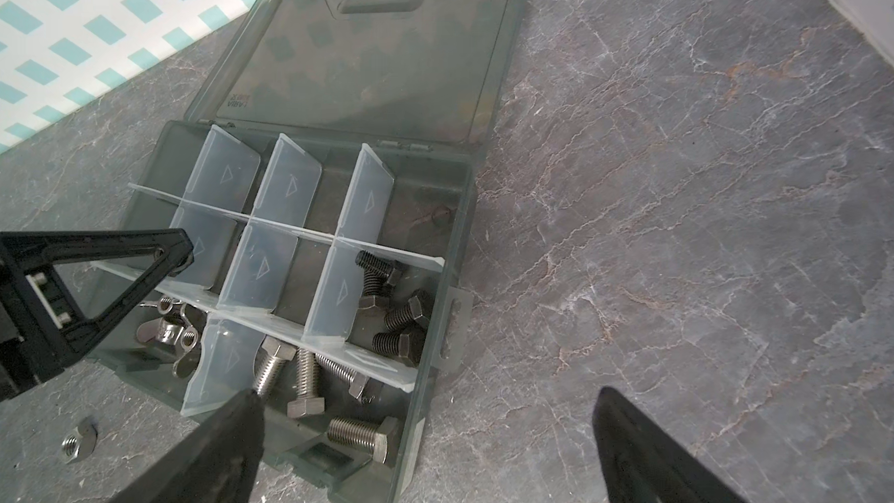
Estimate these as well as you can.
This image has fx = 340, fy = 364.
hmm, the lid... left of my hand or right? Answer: left
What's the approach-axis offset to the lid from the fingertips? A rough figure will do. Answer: 31 cm
